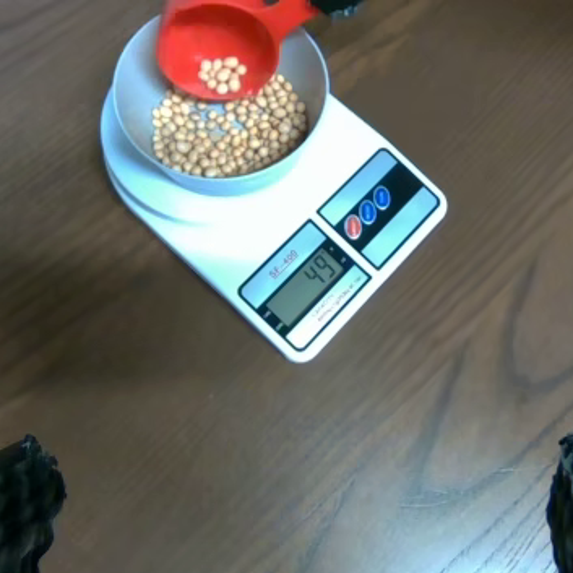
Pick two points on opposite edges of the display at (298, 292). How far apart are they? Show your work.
Real size ≈ 5.2 cm
Edge pixels: (275, 316), (333, 259)
Size in pixels = √((333 - 275)² + (316 - 259)²) = 81 px
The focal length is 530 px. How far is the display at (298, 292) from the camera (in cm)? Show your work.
Depth = focal length × real size / size in pixels = 530 × 5.2 / 81 = 34.0 cm
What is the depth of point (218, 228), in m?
0.33
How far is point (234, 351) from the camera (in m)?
0.34
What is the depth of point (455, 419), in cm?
33.3
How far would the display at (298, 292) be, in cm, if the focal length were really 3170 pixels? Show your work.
Depth = focal length × real size / size in pixels = 3170 × 5.2 / 81 = 203.5 cm
